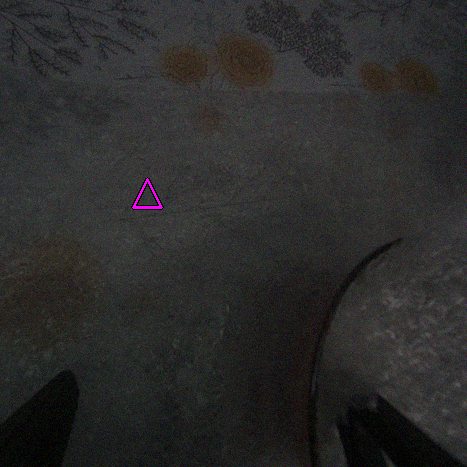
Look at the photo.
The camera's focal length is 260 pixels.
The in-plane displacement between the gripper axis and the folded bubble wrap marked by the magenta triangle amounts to 0.028 m to the left and 0.043 m up.
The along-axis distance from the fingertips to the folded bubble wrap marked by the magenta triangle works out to 0.068 m.
